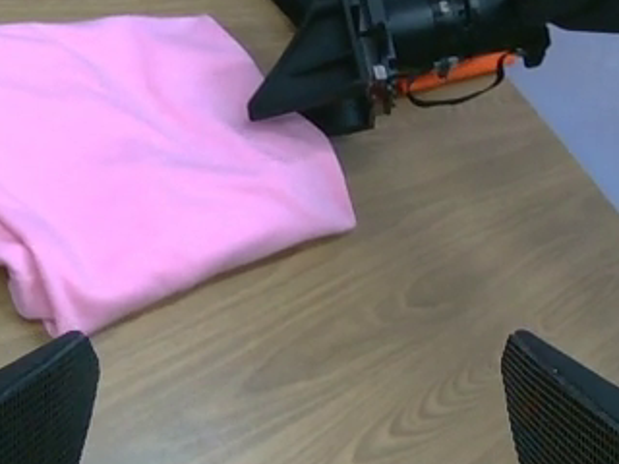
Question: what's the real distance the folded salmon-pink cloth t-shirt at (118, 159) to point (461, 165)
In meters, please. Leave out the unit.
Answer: 0.337

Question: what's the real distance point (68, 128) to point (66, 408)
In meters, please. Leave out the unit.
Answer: 0.346

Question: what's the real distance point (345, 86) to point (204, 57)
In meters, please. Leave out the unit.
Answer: 0.116

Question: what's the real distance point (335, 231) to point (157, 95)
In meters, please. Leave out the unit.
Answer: 0.151

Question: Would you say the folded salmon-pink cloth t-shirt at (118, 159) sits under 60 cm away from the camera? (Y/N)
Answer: Y.

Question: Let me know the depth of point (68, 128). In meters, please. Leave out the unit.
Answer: 0.453

